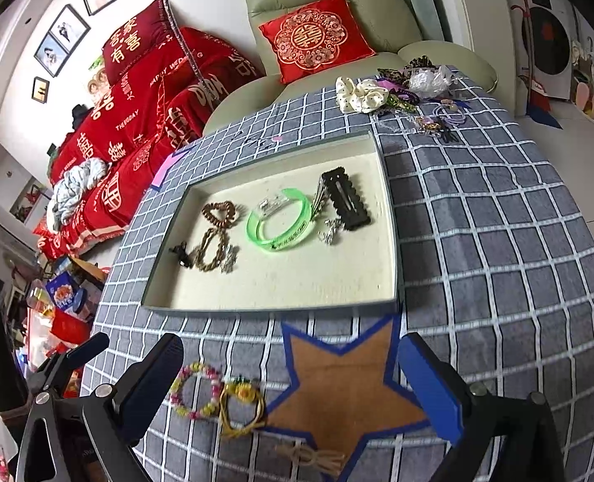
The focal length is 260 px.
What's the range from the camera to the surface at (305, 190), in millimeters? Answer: The surface at (305, 190) sits about 305 mm away.
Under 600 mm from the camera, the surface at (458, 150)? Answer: Yes.
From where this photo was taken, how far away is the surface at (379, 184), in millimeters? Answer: The surface at (379, 184) sits about 267 mm away.
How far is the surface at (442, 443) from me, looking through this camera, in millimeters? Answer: Somewhere near 114 mm.
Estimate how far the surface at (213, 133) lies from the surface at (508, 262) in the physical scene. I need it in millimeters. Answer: I'd say 636 mm.
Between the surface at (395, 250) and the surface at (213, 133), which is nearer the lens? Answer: The nearer one is the surface at (395, 250).
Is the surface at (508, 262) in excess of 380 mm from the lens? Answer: No.
